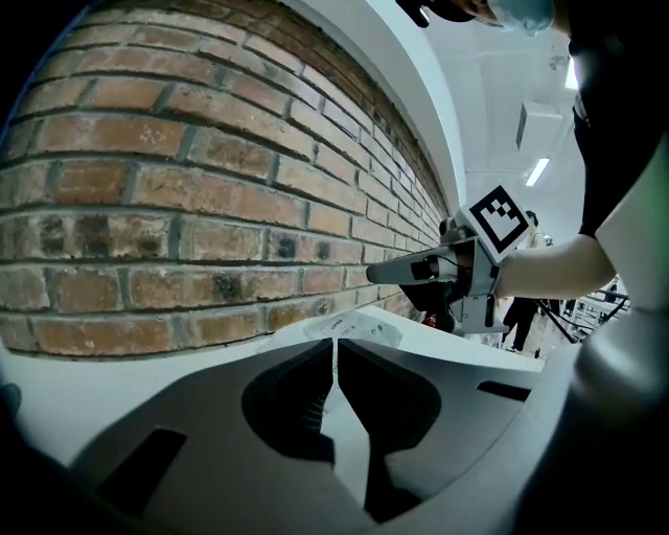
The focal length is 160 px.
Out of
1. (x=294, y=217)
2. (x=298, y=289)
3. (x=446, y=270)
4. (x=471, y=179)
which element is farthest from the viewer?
(x=471, y=179)

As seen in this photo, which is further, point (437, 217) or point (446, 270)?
point (437, 217)

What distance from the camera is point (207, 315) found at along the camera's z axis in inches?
6.74

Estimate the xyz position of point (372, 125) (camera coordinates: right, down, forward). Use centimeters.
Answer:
(10.2, -39.5, 34.7)

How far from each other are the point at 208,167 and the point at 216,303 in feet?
0.569

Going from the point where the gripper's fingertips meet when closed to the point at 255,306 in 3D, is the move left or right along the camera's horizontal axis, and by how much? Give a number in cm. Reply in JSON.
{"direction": "left", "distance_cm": 13.0}

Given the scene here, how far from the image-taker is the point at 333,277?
33.7cm

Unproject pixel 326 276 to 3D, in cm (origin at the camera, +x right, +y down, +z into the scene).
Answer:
(-1.9, 1.8, 32.1)

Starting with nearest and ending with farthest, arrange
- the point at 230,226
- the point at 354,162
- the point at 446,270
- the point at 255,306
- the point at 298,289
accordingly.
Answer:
1. the point at 446,270
2. the point at 230,226
3. the point at 255,306
4. the point at 298,289
5. the point at 354,162

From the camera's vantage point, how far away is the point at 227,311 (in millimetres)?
191

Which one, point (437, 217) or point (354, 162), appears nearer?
point (354, 162)

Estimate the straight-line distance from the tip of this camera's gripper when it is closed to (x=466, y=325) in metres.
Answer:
0.144

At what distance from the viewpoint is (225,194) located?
6.51 inches

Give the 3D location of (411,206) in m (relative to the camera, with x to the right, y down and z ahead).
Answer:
(0.320, -0.260, 0.610)

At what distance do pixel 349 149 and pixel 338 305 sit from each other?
358 mm

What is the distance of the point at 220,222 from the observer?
0.168 m

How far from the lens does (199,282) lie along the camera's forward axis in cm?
16.0

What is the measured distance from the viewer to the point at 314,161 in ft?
0.815

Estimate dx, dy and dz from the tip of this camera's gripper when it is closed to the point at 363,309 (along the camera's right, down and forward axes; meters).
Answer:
(0.070, 0.067, 0.326)

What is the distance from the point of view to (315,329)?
0.201 metres

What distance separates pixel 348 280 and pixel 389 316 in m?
0.157

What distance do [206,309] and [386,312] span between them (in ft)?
1.351

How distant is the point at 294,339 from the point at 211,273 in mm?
134

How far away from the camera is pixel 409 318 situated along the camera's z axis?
87.8 cm

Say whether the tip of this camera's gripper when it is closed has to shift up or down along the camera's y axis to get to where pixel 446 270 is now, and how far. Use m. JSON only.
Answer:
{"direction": "up", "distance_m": 0.051}

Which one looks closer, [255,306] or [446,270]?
[446,270]

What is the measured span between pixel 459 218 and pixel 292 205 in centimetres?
23.5
